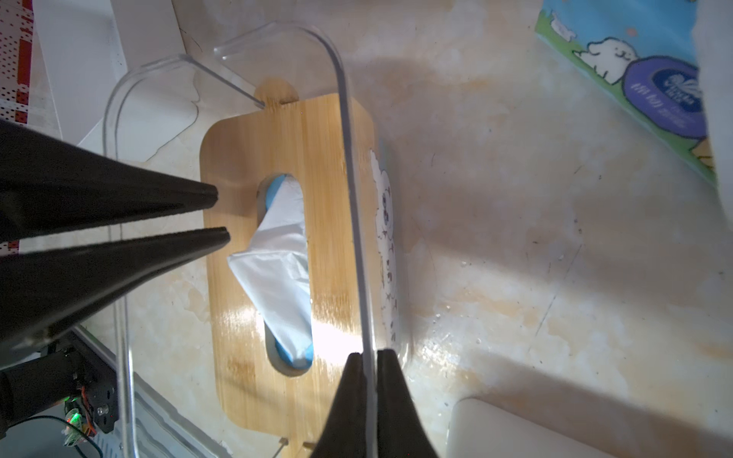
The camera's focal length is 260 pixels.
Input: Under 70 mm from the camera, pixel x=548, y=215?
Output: No
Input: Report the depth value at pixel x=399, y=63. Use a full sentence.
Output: From where the picture was taken, pixel x=399, y=63 is about 184 mm away.
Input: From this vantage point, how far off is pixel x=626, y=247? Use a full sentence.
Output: The scene depth at pixel x=626, y=247 is 140 mm.
